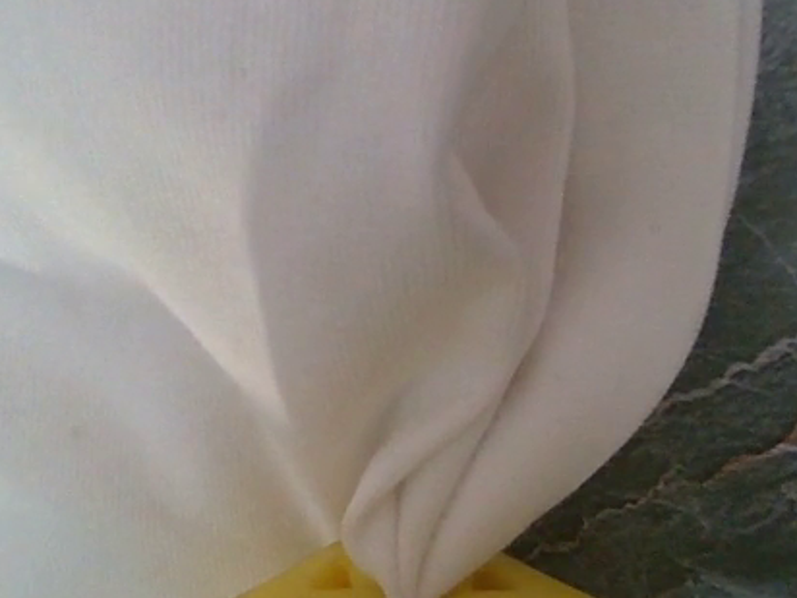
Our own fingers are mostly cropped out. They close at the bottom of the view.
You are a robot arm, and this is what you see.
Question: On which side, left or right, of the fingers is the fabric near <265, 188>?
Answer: left

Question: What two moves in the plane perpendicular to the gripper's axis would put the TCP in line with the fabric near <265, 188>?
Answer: left 0.018 meters, up 0.046 meters

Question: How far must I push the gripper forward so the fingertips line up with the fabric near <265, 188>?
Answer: 0.013 meters

